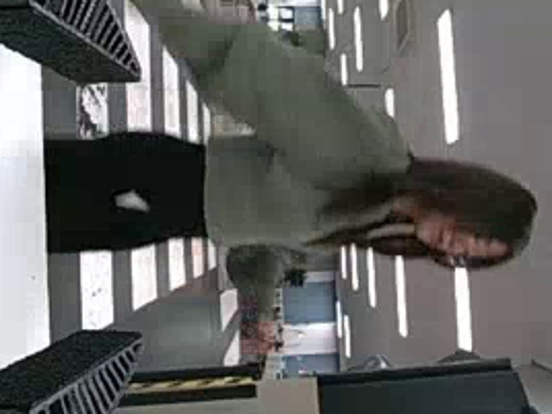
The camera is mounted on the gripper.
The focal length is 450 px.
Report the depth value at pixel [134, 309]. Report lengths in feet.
It's roughly 10.4 feet from the lens.
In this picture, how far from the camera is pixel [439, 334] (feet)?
Maybe 15.8 feet.
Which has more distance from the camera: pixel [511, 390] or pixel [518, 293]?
Pixel [518, 293] is the more distant one.
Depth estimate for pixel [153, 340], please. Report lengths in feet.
Its depth is about 11.6 feet.
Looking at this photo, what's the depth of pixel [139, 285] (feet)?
The depth is 10.8 feet.
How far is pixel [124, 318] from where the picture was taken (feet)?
I'd say 9.7 feet.
